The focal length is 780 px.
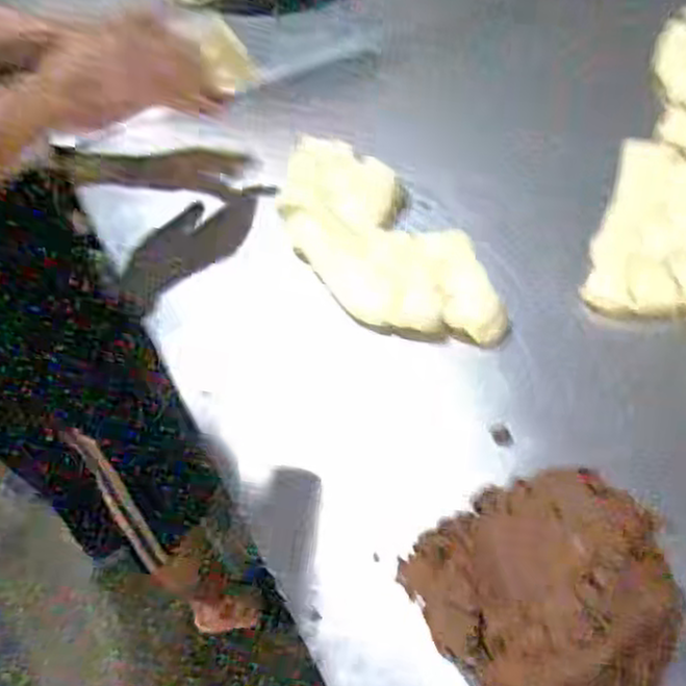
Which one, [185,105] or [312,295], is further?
[185,105]

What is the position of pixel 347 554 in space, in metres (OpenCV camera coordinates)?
(0.005, 0.174, 0.616)

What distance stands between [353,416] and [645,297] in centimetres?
30.1

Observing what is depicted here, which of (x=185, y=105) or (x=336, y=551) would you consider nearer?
(x=336, y=551)

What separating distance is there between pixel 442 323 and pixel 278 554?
26.6 centimetres

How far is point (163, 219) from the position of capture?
0.91 metres

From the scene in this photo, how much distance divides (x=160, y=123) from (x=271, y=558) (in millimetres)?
527

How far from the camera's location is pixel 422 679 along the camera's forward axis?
1.776ft

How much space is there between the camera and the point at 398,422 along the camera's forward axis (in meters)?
0.70

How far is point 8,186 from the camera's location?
84.7 centimetres

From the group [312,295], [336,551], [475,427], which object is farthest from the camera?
[312,295]

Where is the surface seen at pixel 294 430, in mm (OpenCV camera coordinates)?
(-39, 84, 706)

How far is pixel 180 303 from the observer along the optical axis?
80.5 cm

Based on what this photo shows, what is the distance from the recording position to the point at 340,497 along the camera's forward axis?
2.155 ft

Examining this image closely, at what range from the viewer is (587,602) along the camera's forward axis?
1.606 ft

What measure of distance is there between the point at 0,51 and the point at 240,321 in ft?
1.03

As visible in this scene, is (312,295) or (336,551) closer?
(336,551)

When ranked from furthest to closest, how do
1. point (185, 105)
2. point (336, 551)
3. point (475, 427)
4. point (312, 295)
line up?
1. point (185, 105)
2. point (312, 295)
3. point (475, 427)
4. point (336, 551)

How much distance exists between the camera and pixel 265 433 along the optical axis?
2.337 ft

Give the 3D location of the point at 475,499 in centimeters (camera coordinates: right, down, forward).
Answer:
(11.1, 13.2, 62.4)

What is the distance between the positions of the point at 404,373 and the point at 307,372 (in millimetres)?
91

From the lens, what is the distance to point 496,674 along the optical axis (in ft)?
1.67

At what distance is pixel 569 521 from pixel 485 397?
17.9cm
